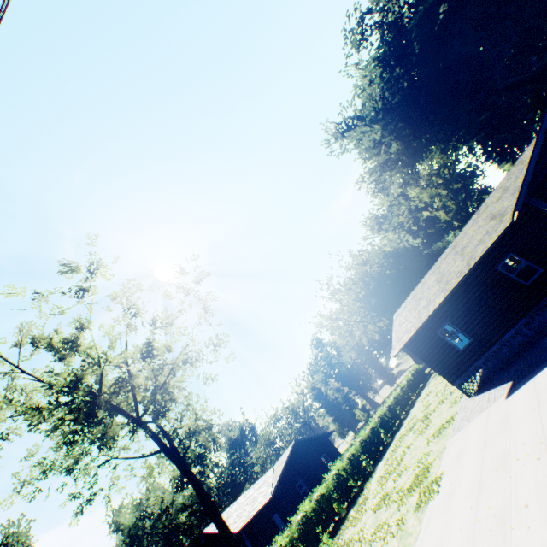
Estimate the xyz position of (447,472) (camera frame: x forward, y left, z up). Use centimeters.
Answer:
(1126, -716, -818)

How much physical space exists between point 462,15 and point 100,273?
130ft

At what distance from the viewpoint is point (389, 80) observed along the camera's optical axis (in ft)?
110

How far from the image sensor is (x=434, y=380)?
111 feet

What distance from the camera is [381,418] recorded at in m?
31.3

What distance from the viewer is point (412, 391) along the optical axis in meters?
38.3

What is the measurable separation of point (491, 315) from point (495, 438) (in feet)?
25.1

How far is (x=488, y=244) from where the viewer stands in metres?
14.4

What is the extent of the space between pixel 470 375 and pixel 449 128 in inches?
1209

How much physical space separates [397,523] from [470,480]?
4.30 m

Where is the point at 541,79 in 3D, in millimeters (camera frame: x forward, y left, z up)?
(32281, -31626, 22849)

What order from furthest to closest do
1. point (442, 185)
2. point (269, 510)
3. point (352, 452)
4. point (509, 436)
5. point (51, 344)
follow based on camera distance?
point (442, 185)
point (269, 510)
point (352, 452)
point (51, 344)
point (509, 436)

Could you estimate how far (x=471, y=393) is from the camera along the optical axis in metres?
16.8

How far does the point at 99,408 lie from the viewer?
16734 mm

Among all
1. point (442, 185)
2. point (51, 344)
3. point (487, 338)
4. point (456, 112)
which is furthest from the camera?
point (442, 185)

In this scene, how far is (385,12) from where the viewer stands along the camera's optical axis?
32625mm

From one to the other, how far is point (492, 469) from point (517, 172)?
54.9 feet

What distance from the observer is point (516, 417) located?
9.91 metres

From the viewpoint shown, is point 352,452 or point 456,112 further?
point 456,112

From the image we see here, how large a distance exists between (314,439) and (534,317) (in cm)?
2827

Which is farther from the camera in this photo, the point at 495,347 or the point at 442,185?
the point at 442,185

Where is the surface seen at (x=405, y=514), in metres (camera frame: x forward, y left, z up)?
(11.57, -5.59, -10.18)

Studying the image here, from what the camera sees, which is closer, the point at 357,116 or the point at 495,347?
the point at 495,347
